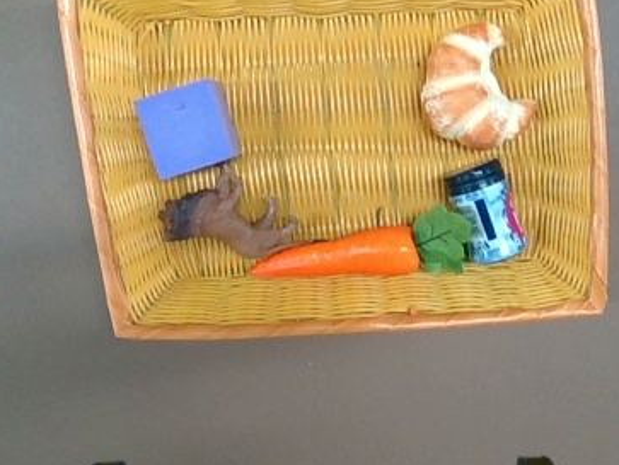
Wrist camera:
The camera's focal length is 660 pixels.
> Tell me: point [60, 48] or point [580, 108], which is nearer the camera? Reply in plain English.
Looks like point [580, 108].
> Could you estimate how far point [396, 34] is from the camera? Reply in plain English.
Roughly 53.8 cm.
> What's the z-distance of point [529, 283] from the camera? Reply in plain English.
Depth: 53.4 cm.
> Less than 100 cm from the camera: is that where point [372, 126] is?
yes
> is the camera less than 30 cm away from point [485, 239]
no
